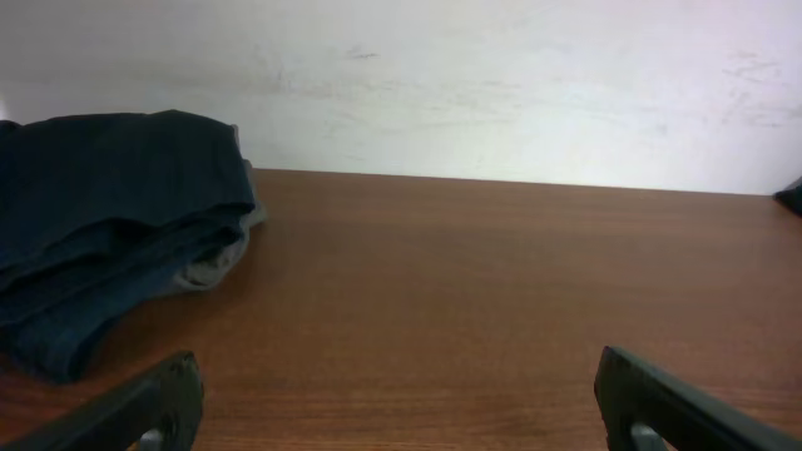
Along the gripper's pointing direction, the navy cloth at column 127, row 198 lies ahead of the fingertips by 202 millimetres.
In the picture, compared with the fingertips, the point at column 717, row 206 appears higher.
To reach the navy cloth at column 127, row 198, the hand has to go left.
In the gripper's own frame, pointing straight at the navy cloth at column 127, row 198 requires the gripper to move down.
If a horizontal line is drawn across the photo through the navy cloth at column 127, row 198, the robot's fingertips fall below it.
